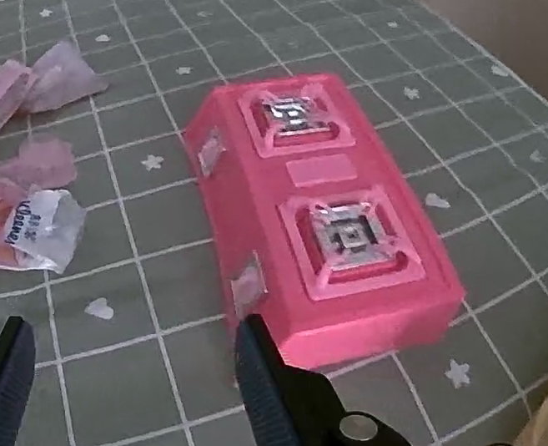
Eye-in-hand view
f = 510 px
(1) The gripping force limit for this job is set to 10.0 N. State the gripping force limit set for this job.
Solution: The gripping force limit is 10.0 N.
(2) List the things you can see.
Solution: A pink box with square markers, some translucent plastic packets, a grey patterned surface and black gripper fingers are in view.
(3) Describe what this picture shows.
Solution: A pink box with square coded markers sits on a grey surface patterned with pale lines, stars and hearts, with clear and pinkish plastic packets to the left and black gripper fingers at the bottom.
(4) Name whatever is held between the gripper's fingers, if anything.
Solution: Nothing is held.
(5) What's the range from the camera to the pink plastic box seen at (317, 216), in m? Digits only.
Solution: 0.235
